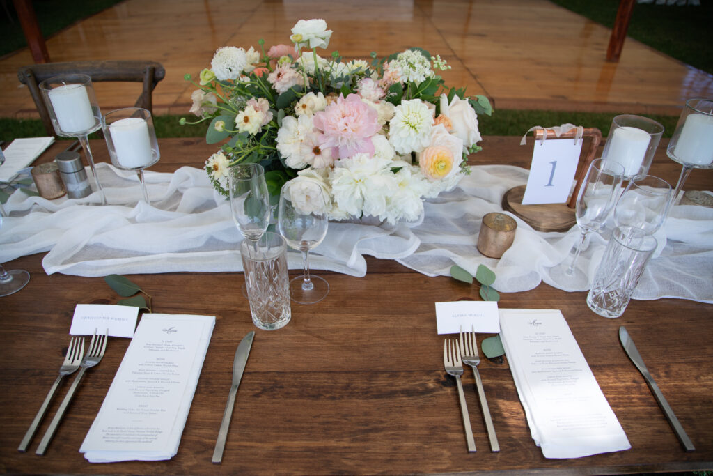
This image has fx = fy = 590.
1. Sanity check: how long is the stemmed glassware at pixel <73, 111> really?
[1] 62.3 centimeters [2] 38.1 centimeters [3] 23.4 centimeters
3
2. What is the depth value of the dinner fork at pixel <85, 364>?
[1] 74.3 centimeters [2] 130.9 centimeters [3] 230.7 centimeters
1
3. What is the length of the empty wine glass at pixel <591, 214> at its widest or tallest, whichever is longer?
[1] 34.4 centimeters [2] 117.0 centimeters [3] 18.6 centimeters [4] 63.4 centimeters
3
